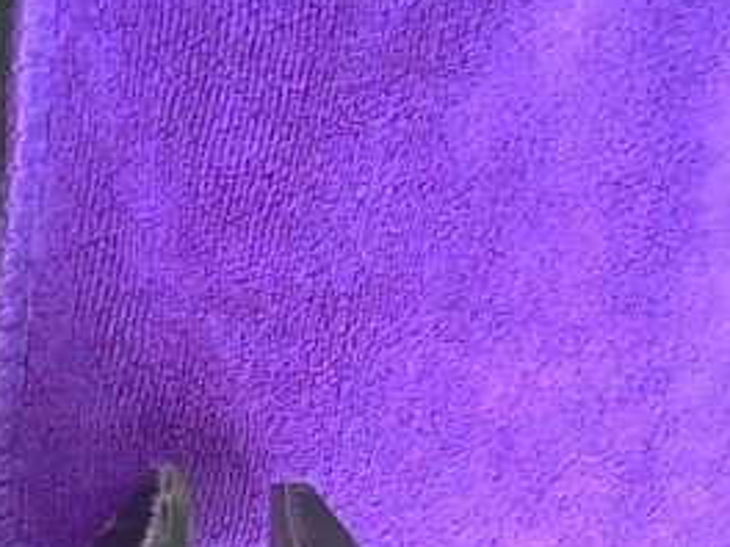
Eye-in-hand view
the surface at (579,178) z-depth: 190 millimetres
viewer distance to the surface at (150,385): 156 millimetres
sensor-to-surface at (131,227) distance: 150 millimetres
the surface at (418,542) observed depth: 190 millimetres
the surface at (92,302) z distance from camera: 149 millimetres
lens-to-surface at (380,6) distance: 163 millimetres
